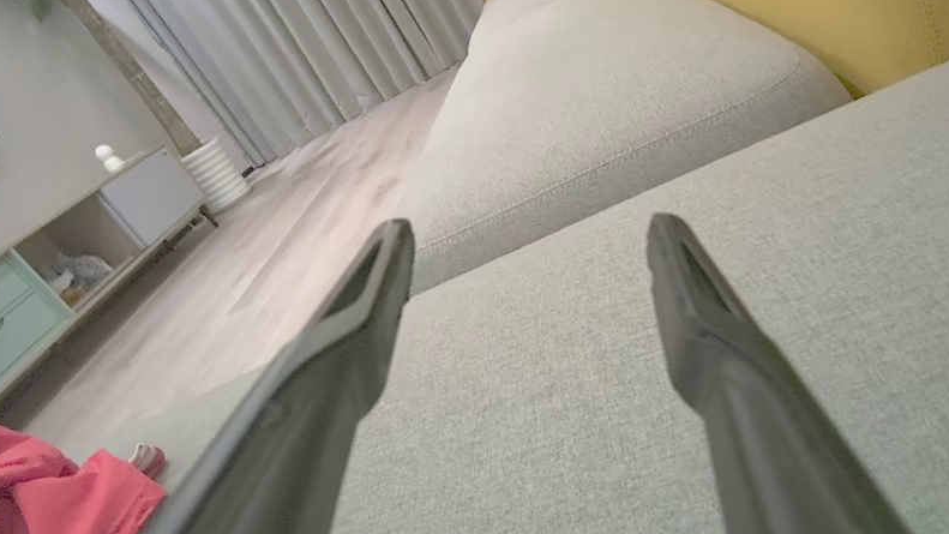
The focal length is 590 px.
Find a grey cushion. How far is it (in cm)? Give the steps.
Pixel: (625, 84)
Edge pixels: (410, 179), (758, 25)
Apparent span = √((758 - 410)² + (179 - 25)²) = 381 px
True span ≈ 49.4 cm
Depth = focal length × true span / apparent span = 590 × 49.4 / 381 = 76.5 cm
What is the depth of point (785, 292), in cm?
27.6
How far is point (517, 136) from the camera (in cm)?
73.3
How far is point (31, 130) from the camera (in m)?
2.636
